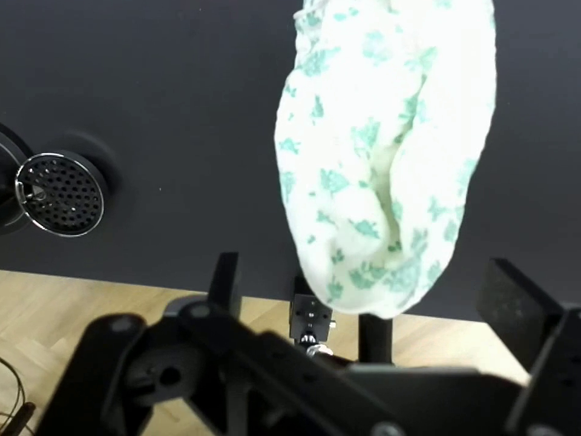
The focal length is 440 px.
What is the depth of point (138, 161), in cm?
46.0
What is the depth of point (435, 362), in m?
1.423
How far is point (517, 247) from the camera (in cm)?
48.2
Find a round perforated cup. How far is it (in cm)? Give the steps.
Position in the image: (60, 183)
Edge pixels: (16, 194), (106, 194)
Apparent size = 106 − 16 = 90 px
Actual size ≈ 9.2 cm
Depth = focal length × actual size ÷ apparent size = 440 × 9.2 ÷ 90 = 45.0 cm
